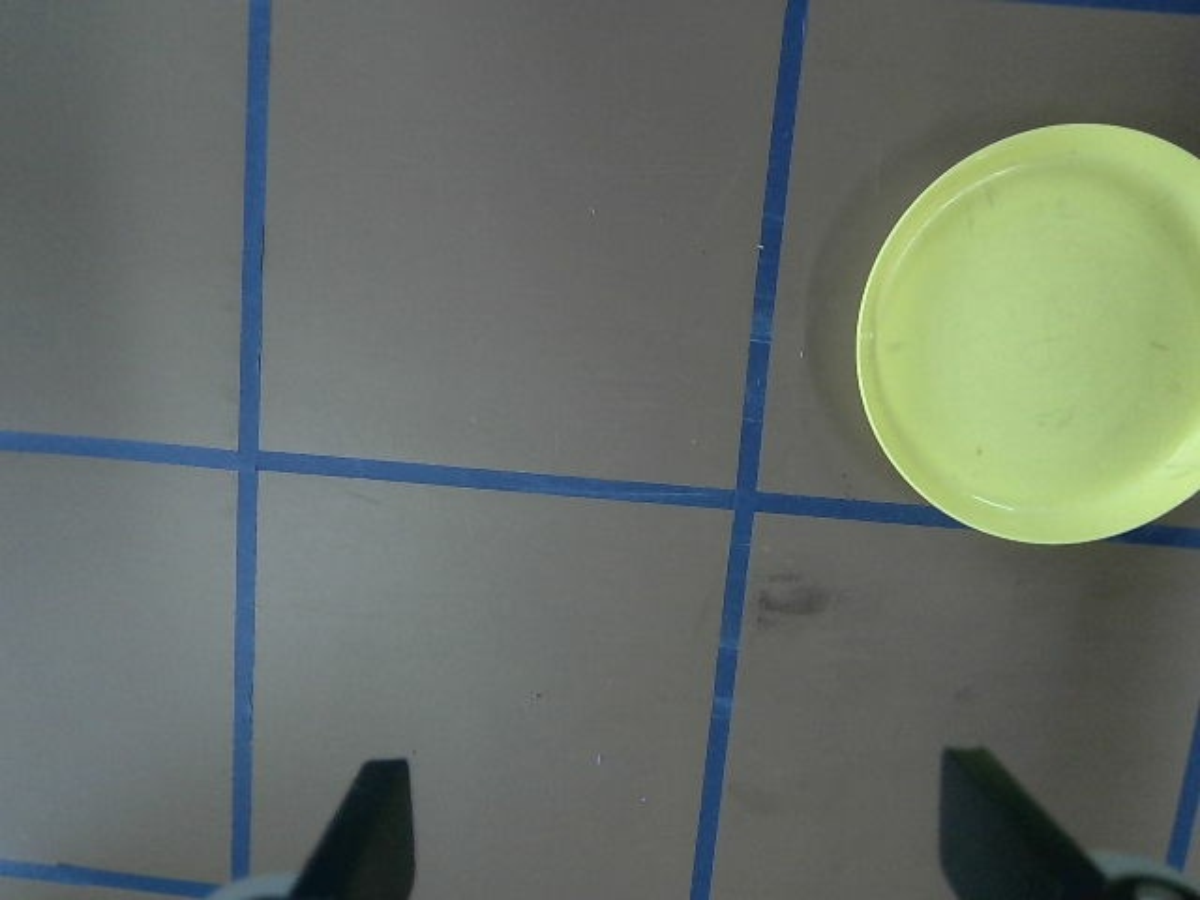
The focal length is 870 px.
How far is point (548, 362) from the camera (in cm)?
41.1
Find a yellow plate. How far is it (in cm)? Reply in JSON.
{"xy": [1032, 314], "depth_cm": 39.4}
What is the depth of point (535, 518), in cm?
42.3
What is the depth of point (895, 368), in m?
0.400
